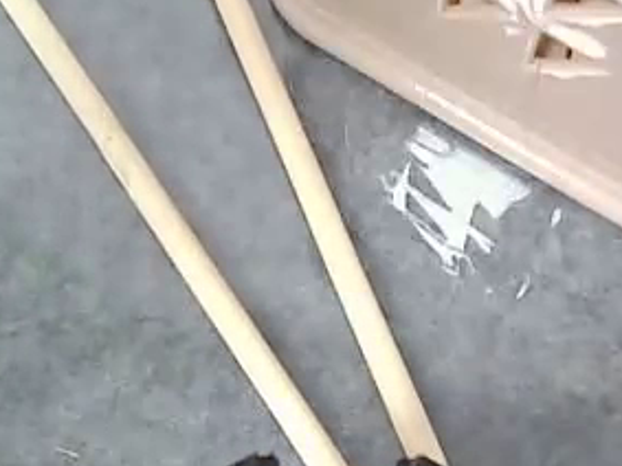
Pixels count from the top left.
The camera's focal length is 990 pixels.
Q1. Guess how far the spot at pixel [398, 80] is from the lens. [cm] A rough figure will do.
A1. Roughly 18 cm from the viewpoint.

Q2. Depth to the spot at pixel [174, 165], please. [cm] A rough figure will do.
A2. The camera is 18 cm from the spot at pixel [174, 165].

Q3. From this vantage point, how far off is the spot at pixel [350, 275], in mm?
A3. Approximately 169 mm.

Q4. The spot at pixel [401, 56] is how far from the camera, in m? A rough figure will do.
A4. I'd estimate 0.17 m.

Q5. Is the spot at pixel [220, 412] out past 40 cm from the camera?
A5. No

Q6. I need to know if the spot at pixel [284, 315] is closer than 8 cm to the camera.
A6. No

